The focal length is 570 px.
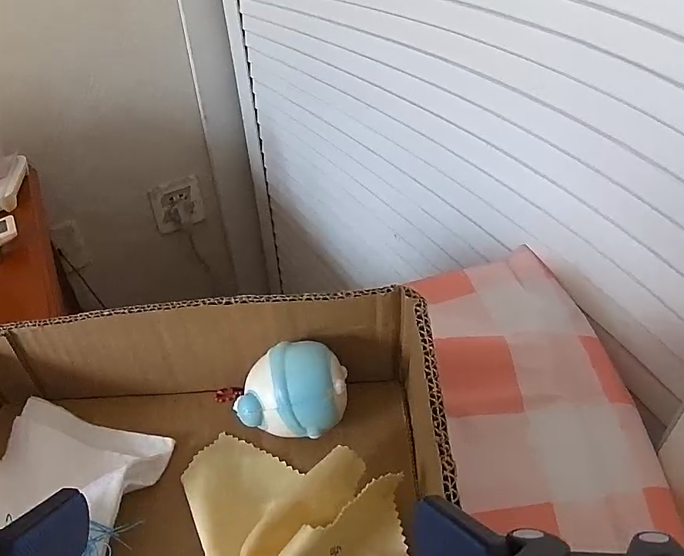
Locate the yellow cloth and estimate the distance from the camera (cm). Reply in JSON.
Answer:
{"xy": [296, 548], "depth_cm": 18.5}

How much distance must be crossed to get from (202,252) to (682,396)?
85.0cm

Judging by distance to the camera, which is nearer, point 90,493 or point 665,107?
point 90,493

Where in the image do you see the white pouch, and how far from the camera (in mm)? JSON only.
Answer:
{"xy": [73, 463], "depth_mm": 256}

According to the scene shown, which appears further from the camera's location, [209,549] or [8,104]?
[8,104]

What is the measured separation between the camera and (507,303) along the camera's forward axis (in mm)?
366

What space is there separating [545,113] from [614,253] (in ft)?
0.320

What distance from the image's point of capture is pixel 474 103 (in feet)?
1.342

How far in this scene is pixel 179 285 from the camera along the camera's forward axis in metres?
1.029

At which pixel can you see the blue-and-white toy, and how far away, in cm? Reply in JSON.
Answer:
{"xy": [293, 398], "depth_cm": 25.1}

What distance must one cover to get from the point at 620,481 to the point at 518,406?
7.1cm

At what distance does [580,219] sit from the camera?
353 millimetres

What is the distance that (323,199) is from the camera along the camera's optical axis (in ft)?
2.414

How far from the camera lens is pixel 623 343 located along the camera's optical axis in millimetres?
347

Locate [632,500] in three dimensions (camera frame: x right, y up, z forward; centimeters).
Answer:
(15.2, -10.5, 25.0)

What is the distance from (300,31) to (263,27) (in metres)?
0.107

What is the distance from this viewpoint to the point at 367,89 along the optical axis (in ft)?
1.763

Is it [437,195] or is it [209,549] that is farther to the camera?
[437,195]

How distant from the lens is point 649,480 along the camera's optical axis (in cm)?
26.0

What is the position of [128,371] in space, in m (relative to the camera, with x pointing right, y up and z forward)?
(-0.114, -0.049, 0.289)
